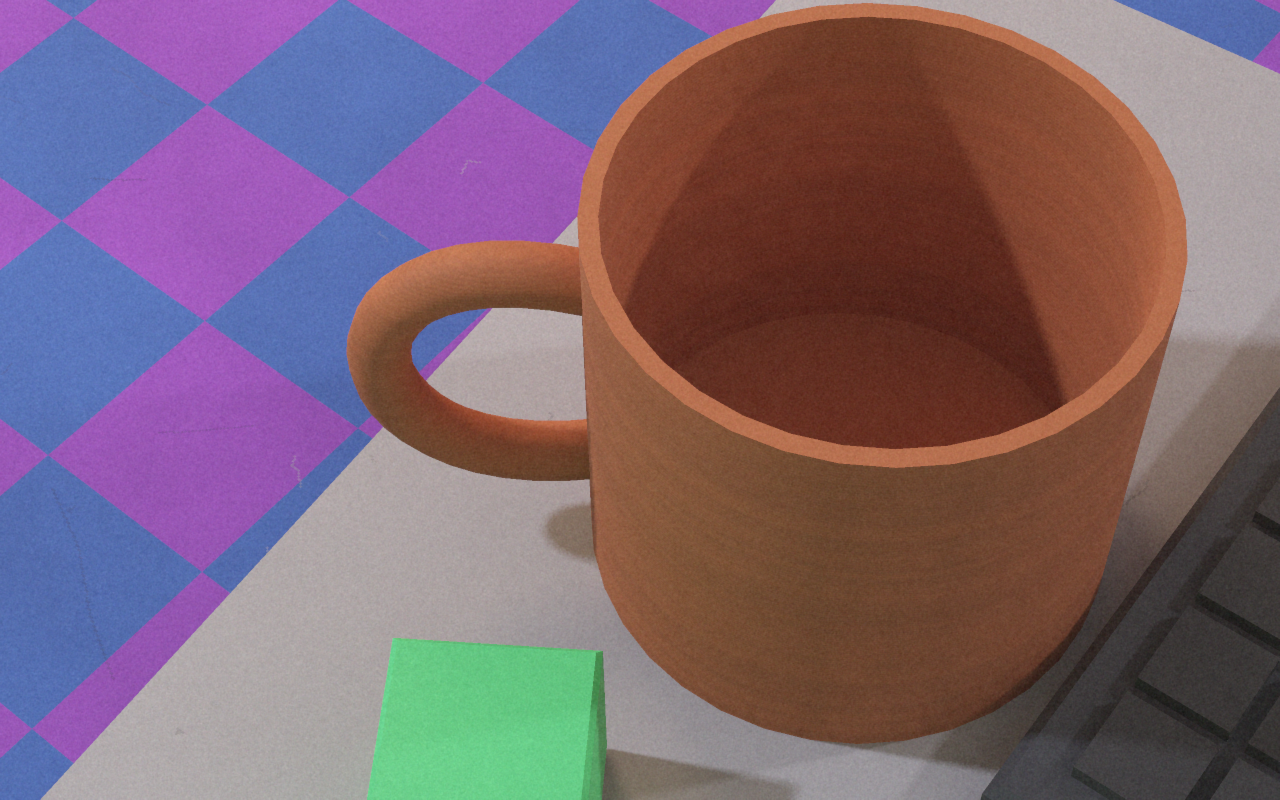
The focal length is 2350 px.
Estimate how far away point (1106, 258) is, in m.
0.366
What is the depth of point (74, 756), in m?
0.373
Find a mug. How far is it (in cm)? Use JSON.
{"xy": [840, 310], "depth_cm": 41.9}
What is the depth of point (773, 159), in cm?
38.3
